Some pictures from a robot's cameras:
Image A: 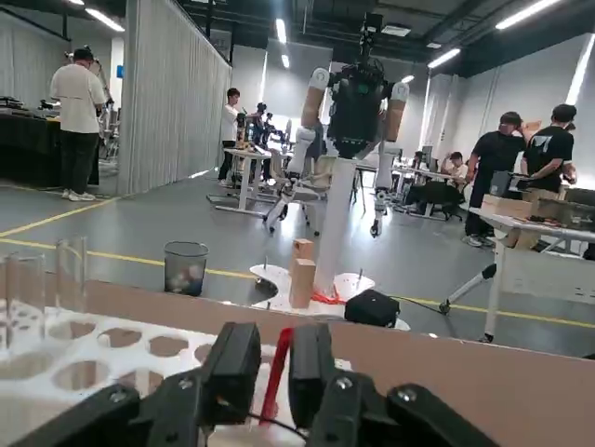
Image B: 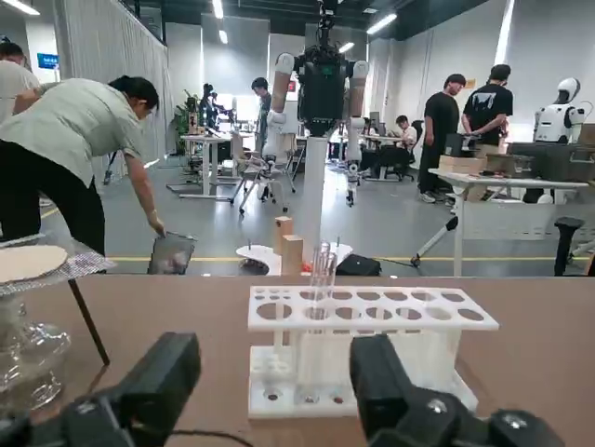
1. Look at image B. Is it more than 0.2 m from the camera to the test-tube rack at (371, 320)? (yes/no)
Yes.
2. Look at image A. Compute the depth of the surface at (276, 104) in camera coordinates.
Around 6.93 m.
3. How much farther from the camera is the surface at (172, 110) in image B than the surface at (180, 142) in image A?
0.91 m.
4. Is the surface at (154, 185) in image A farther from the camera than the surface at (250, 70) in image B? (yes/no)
No.
